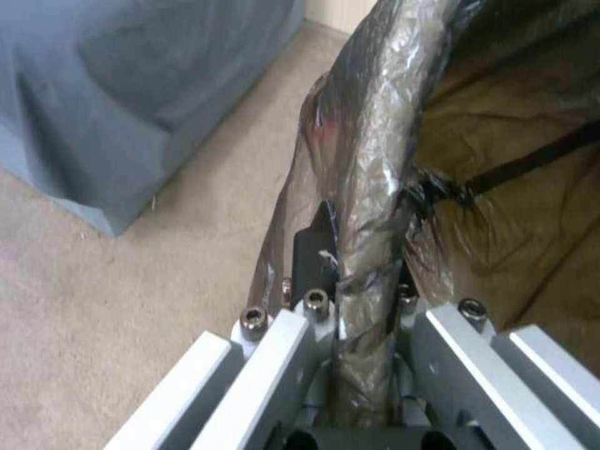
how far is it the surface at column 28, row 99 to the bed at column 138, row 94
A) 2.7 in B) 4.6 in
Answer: B) 4.6 in
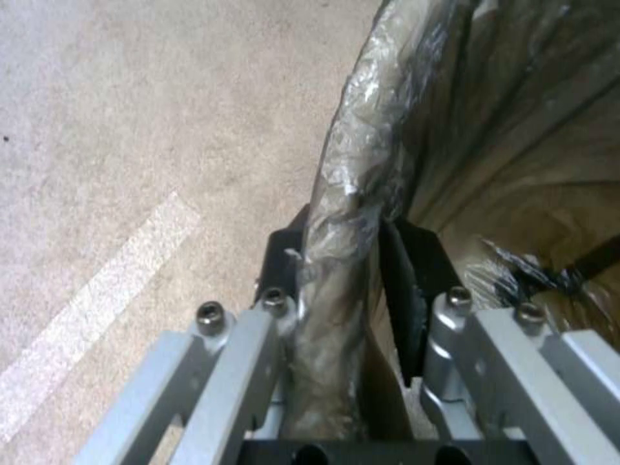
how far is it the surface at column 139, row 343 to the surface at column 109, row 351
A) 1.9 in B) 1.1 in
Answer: B) 1.1 in
